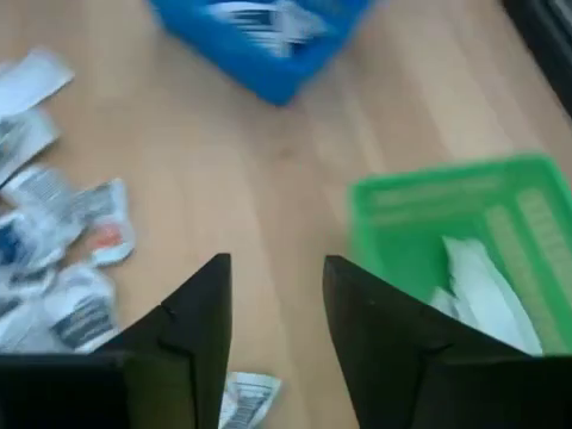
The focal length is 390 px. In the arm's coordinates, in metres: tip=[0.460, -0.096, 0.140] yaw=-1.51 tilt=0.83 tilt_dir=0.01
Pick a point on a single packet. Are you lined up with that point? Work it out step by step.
Single packet: at (246, 399)
Where the gripper would land, going straight down: (245, 347)
Offset right in the image ≈ 0.000 m
Offset up in the image ≈ -0.028 m
Image right, in the arm's axes = (cos(yaw), sin(yaw)) = (cos(-1.51), sin(-1.51)) = (0.061, -0.998)
Image up, in the arm's axes = (-sin(yaw), cos(yaw)) = (0.998, 0.061)
Move = offset right × image right + offset up × image up = 0.000 × (0.061, -0.998) + (-0.028) × (0.998, 0.061) = (-0.028, -0.002) m
Target = tip + move = (0.460, -0.096) + (-0.028, -0.002) = (0.432, -0.098) m
Length of the move = √((-0.028)² + (-0.002)²) = 0.028 m
Lined up (within 0.02 m)? 0.028 ≥ 0.02, so no
